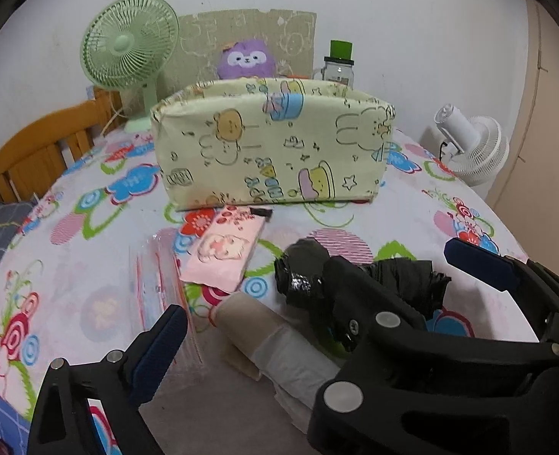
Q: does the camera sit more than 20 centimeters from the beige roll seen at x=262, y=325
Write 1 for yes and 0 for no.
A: 0
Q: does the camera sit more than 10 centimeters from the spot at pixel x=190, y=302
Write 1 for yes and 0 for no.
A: 1
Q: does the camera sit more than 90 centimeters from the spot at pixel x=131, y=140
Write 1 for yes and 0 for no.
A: 0
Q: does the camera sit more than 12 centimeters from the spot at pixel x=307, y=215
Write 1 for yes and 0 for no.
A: 1
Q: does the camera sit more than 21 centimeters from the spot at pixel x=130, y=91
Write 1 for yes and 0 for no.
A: 1
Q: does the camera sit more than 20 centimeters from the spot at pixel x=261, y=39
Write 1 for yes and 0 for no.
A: 1
